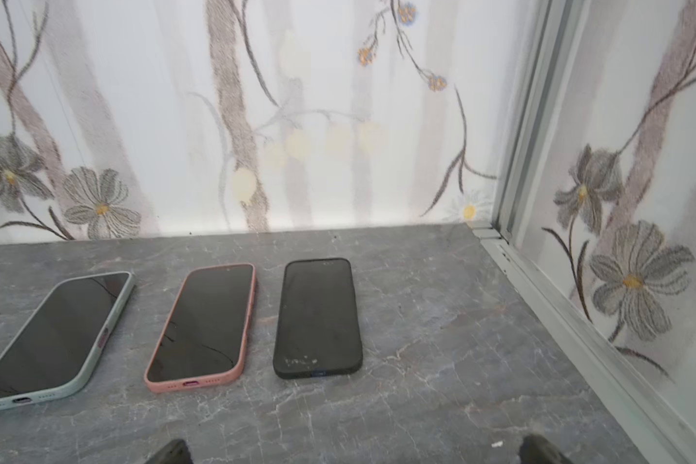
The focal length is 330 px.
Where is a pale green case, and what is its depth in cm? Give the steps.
Location: (53, 336)
Edge pixels: (14, 407), (120, 270)
Size in the image = √((120 - 14)² + (407 - 270)²) = 173 px
Real size ≈ 15.1 cm
Distance from the camera = focal length × real size / size in the image = 330 × 15.1 / 173 = 28.8 cm
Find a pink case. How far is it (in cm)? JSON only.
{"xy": [197, 383], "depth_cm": 25.5}
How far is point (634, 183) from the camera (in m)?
0.320
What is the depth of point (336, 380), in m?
0.264
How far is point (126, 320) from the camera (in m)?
0.321
